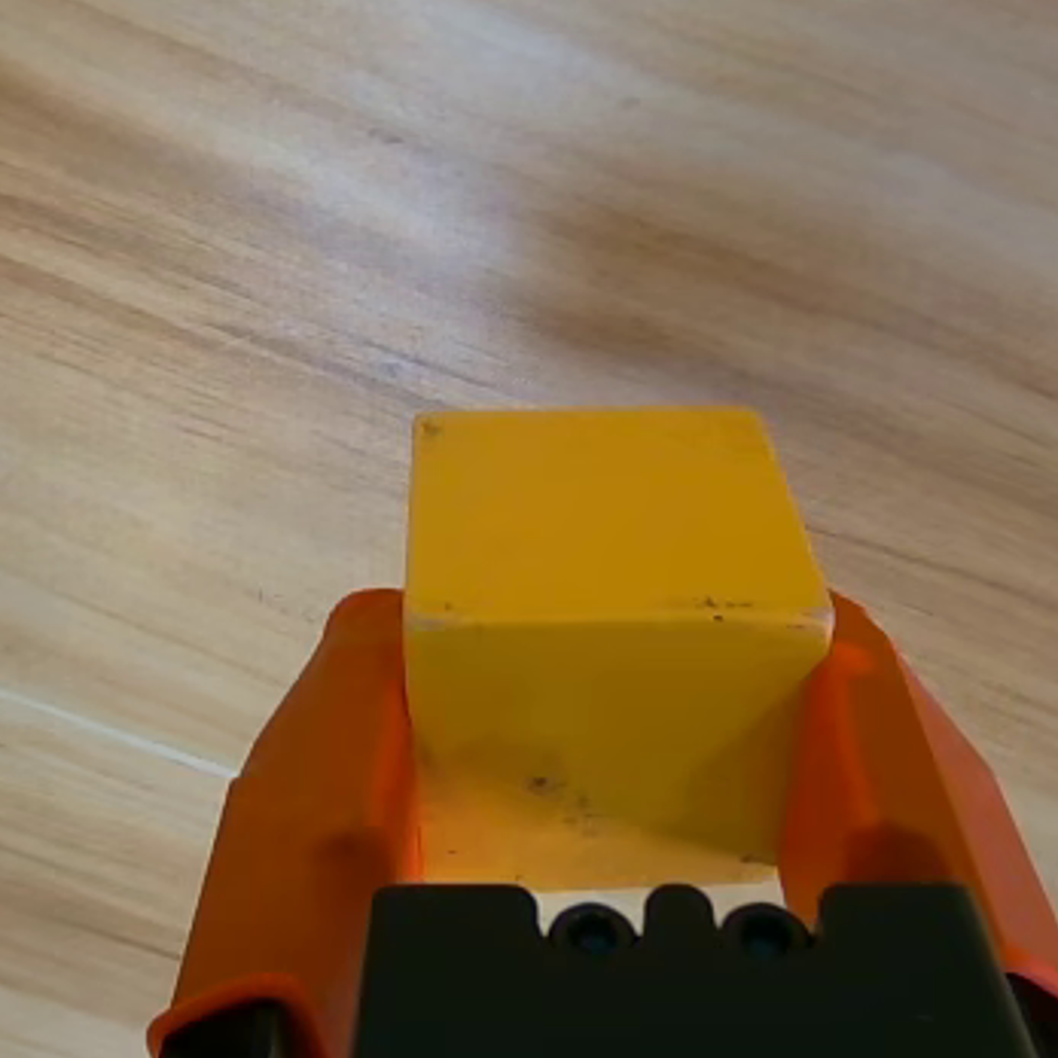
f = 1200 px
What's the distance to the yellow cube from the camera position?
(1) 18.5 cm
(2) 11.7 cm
(2)
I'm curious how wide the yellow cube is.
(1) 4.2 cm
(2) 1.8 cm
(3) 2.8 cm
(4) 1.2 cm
(1)
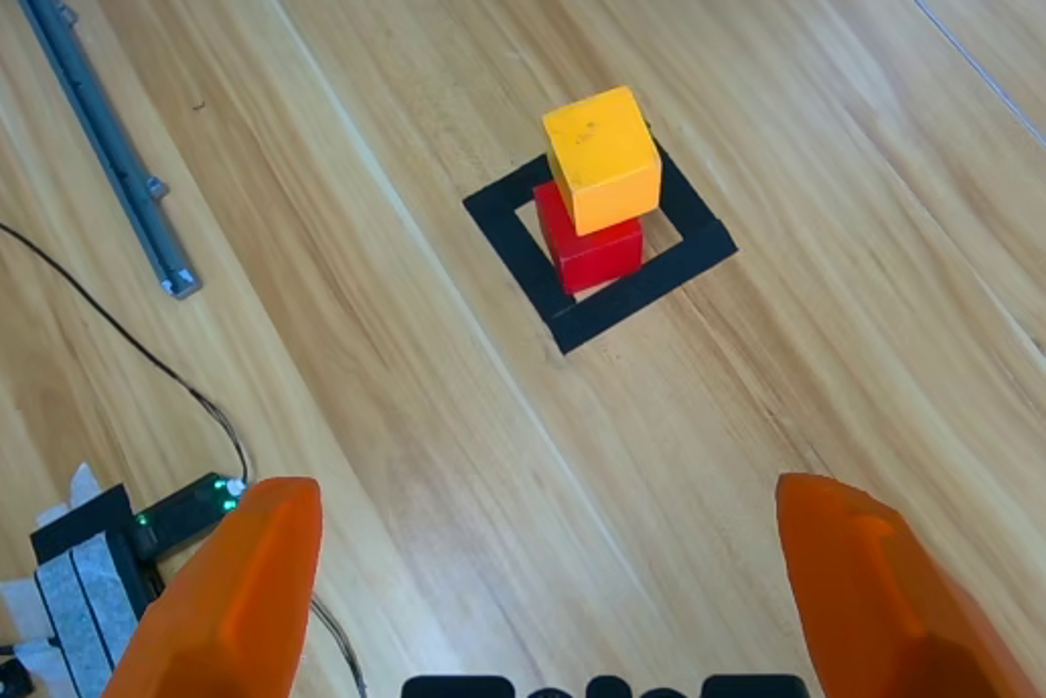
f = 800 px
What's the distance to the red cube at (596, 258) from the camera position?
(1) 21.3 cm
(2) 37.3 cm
(2)
